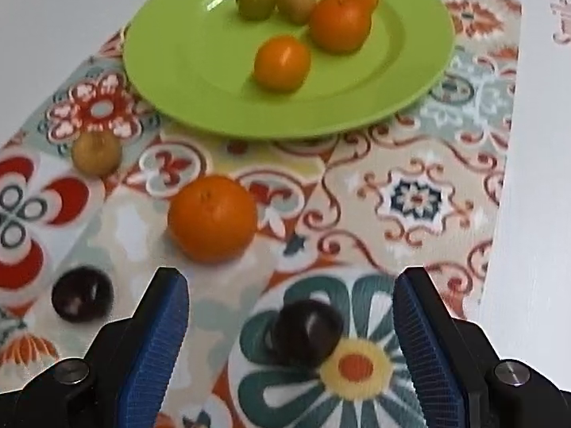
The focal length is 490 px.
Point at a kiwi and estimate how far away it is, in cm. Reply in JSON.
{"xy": [98, 152], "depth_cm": 24.4}
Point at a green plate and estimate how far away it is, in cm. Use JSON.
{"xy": [197, 68], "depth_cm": 30.7}
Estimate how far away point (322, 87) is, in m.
0.292
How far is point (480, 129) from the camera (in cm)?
26.9
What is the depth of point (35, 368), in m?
0.181
